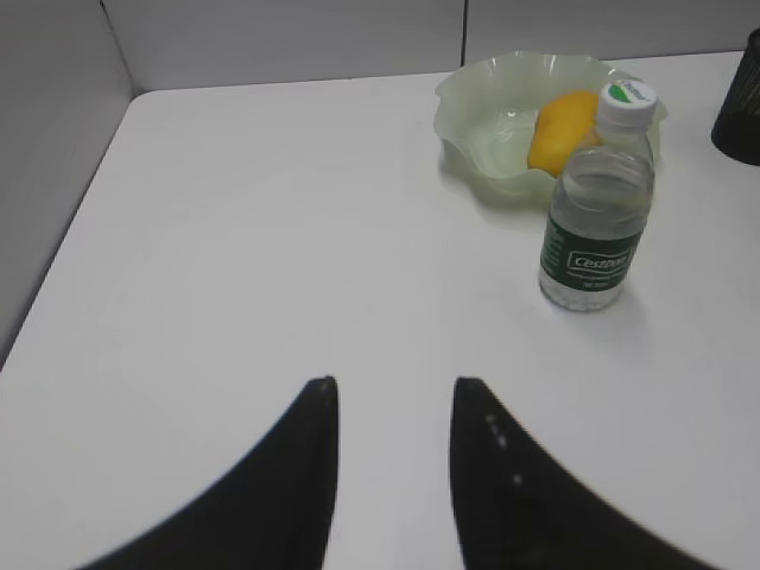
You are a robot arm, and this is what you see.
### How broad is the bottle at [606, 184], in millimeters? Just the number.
59

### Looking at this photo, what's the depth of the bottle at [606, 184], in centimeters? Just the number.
36.2

